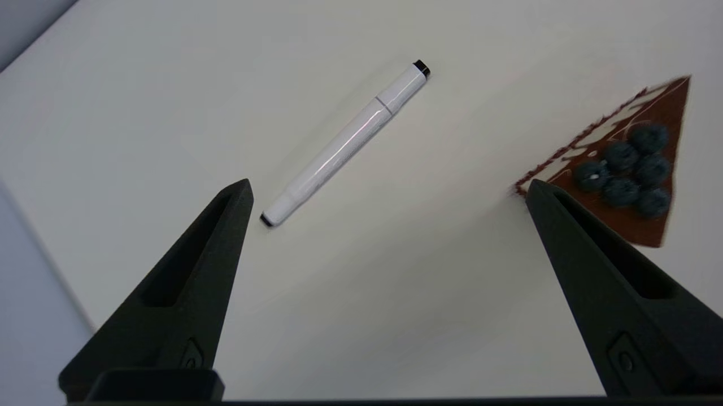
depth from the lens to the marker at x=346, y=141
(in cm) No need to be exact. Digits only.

25

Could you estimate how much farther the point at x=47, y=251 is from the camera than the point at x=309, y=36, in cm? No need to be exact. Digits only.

5

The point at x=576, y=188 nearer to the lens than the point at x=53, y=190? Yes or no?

yes

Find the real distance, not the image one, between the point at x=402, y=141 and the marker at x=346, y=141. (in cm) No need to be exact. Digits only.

4

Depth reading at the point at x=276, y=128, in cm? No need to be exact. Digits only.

27

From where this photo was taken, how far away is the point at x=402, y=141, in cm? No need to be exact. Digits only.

25

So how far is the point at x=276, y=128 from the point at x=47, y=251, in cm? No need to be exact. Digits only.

23

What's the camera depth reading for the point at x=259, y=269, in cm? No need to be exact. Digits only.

28

